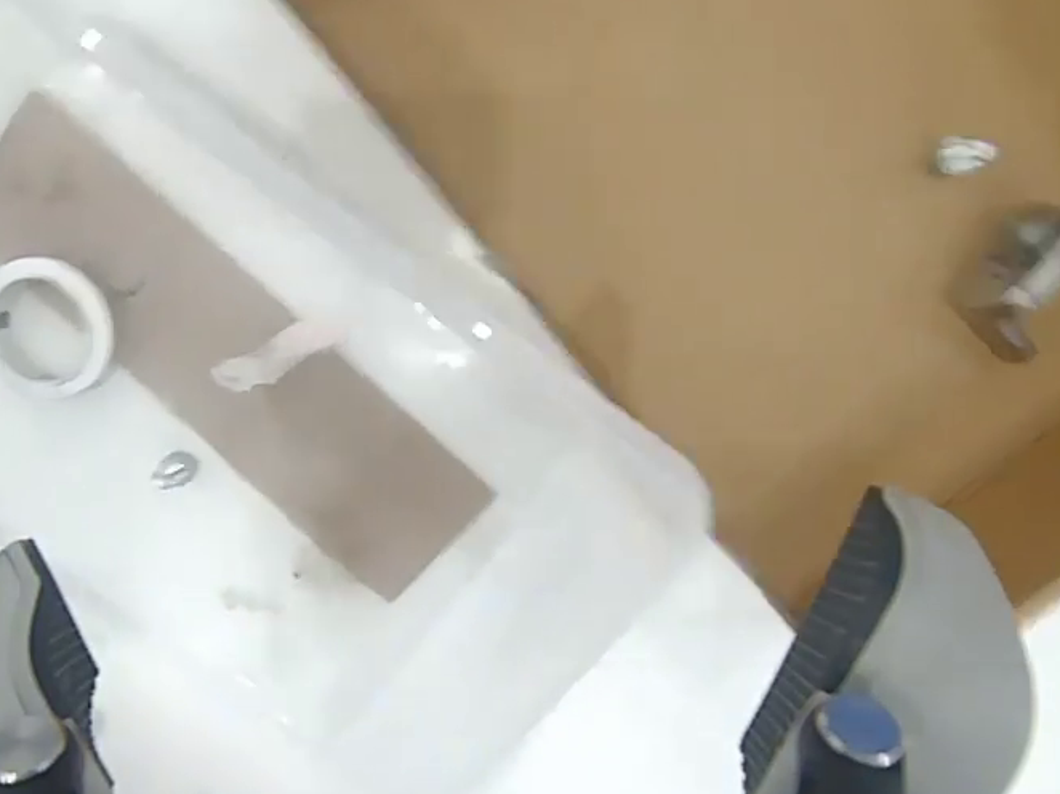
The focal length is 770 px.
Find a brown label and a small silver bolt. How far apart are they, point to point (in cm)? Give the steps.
Brown label: pixel (321, 442), depth ≈ 28.8 cm
Small silver bolt: pixel (955, 154), depth ≈ 25.1 cm
Difference across the image ≈ 23.1 cm
Depth difference = 28.8 - 25.1 = 3.7 cm
Straight-line distance = √(difference across the image² + depth difference²) = √(23.1² + 3.7²) = 23.4 cm
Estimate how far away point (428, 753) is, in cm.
32.7
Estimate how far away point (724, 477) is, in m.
0.29
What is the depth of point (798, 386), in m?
0.28
